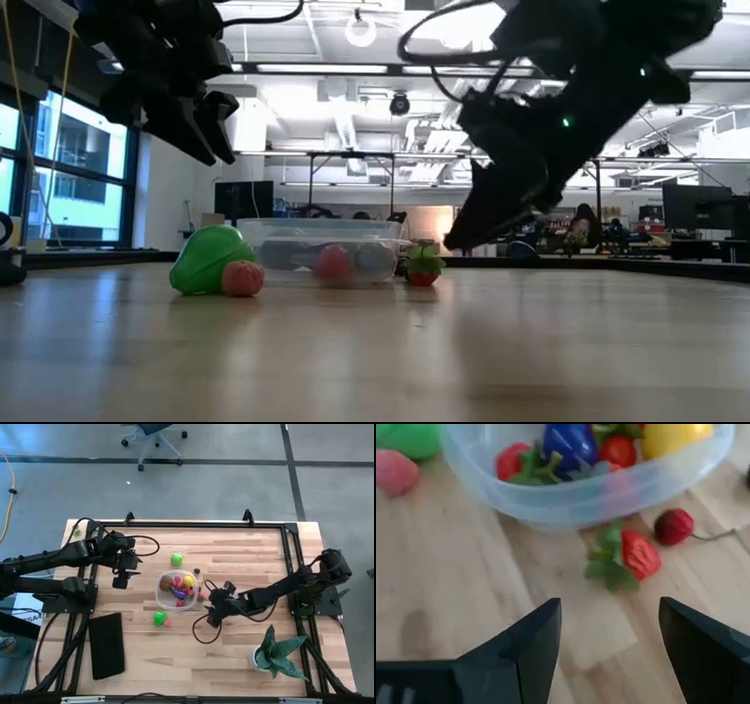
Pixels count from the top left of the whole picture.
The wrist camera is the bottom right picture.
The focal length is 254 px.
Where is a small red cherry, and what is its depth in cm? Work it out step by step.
Location: (674, 526)
Endpoints: (661, 513), (683, 541)
Apparent size = sqrt((683 - 661)^2 + (541 - 513)^2) = 36 px
Actual size: about 2.1 cm
Distance = focal length * actual size / apparent size = 254 * 2.1 / 36 = 14.8 cm
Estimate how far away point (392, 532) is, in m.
0.17
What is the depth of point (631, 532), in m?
0.14
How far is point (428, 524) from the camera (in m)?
0.17
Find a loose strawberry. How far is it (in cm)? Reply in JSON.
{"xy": [631, 556], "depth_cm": 13.2}
